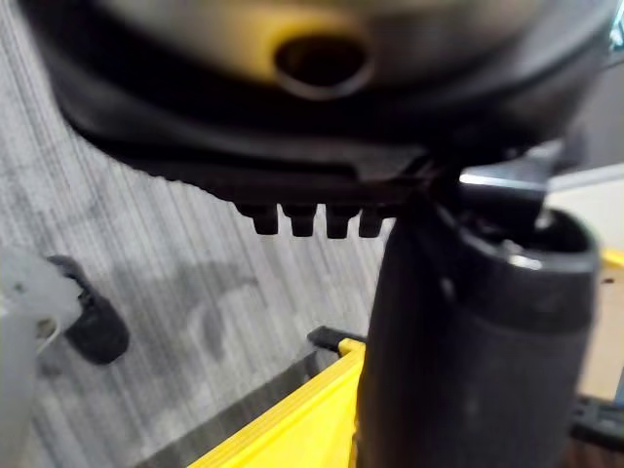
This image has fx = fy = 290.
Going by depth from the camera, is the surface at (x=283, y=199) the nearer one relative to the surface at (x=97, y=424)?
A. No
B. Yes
B. Yes
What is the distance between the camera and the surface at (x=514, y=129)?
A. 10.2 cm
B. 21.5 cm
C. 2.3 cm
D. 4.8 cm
D. 4.8 cm
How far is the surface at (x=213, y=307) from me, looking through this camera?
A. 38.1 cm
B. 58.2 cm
B. 58.2 cm
